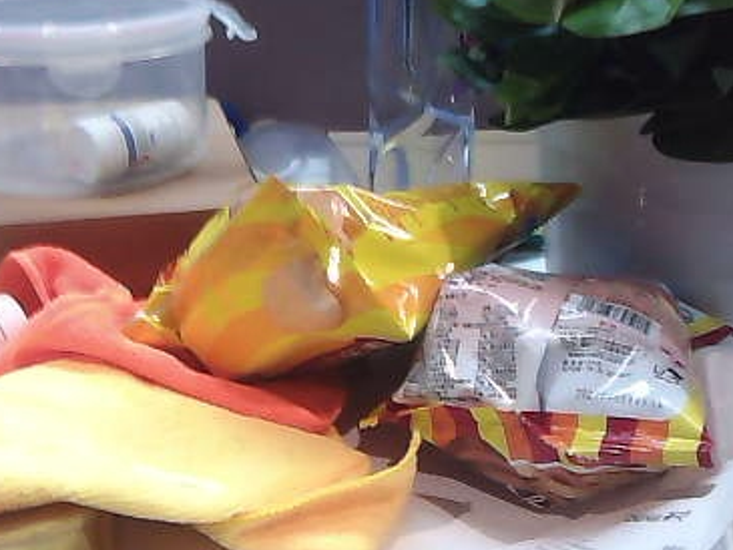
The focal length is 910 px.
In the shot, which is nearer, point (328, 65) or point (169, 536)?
point (169, 536)

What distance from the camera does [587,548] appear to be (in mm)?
316

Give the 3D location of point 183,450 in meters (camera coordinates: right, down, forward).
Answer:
(-0.070, 0.068, 0.344)

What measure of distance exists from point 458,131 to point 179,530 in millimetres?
282

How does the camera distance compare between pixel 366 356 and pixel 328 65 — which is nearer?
pixel 366 356

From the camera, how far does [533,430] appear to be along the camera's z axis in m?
0.34

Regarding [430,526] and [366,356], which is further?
[366,356]

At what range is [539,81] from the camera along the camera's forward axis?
1.285ft

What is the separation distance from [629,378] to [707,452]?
3.9 cm

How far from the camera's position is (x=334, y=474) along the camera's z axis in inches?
14.26

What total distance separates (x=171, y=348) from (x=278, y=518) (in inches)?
3.73

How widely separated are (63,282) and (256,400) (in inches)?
4.18

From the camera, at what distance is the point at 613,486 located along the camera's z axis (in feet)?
1.14

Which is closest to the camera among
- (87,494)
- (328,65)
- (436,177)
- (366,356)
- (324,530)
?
(87,494)

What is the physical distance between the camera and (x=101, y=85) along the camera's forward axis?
0.44 metres

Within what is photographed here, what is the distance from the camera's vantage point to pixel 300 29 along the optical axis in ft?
2.29

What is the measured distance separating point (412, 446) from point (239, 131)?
0.39m

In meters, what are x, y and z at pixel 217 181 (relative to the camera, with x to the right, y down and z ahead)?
(-0.078, -0.049, 0.479)

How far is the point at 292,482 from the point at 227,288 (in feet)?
0.27

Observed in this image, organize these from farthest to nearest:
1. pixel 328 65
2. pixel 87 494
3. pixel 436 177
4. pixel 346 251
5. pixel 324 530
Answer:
pixel 328 65 → pixel 436 177 → pixel 346 251 → pixel 324 530 → pixel 87 494

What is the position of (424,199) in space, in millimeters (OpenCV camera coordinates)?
(26, -34, 423)

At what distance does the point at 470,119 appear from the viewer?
532 mm

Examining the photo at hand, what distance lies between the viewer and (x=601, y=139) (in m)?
0.44
